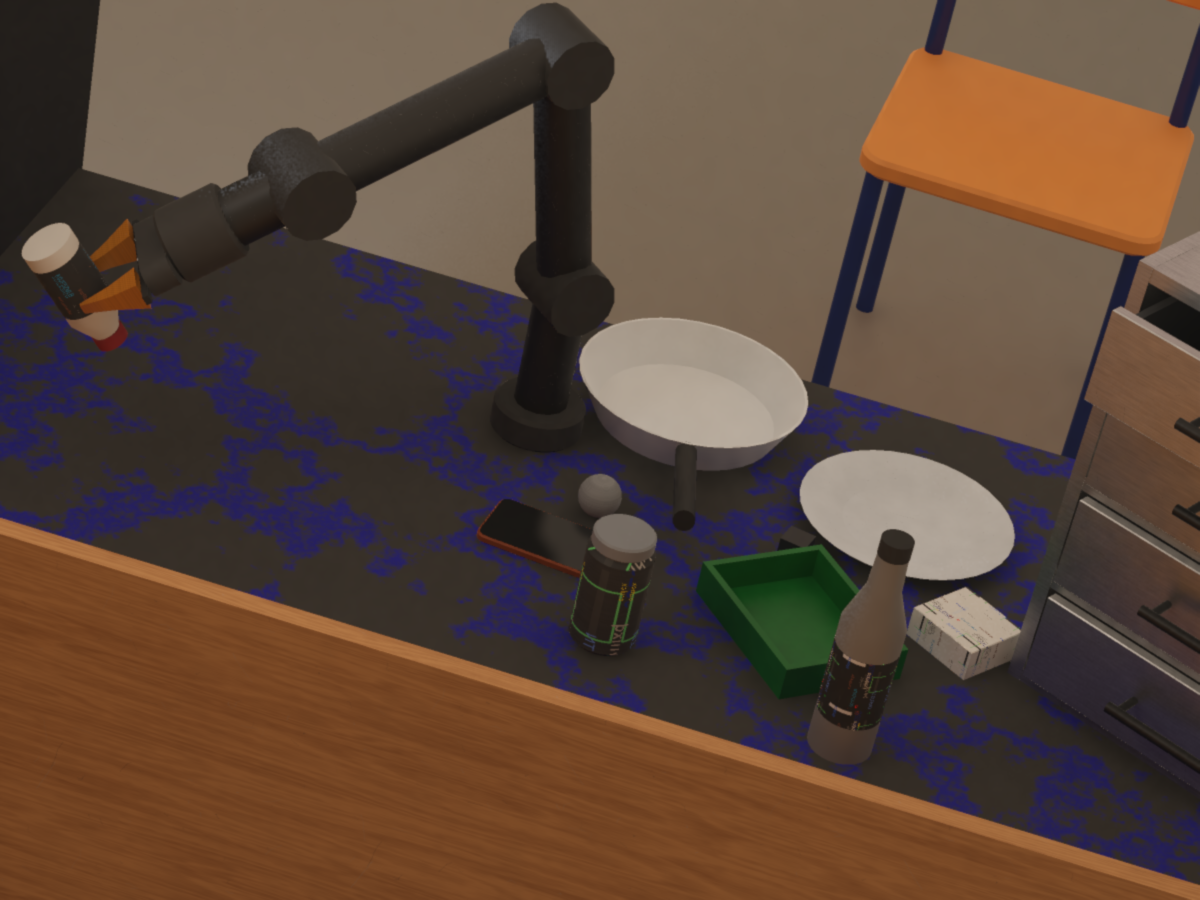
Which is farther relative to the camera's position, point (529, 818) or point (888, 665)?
point (888, 665)

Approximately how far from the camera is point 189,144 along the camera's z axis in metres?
5.094

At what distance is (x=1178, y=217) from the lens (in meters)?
5.513

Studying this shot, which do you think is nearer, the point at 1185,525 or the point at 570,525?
the point at 1185,525

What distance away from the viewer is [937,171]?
14.699ft

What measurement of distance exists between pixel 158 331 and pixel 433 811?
86.4cm

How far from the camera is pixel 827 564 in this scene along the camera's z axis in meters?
3.078

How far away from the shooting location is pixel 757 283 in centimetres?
505.8

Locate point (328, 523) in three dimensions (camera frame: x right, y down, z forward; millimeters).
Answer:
(-258, 70, 3037)

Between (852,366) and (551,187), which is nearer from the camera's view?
(551,187)

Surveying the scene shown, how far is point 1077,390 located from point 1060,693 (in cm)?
202.8

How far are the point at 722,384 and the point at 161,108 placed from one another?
205.2 cm

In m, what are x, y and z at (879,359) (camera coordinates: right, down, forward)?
(0.432, -0.140, 4.933)

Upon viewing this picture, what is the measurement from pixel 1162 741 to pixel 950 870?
1.559 feet

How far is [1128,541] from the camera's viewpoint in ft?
9.439

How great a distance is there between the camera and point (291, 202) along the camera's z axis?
279.2cm

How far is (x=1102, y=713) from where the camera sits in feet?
9.712
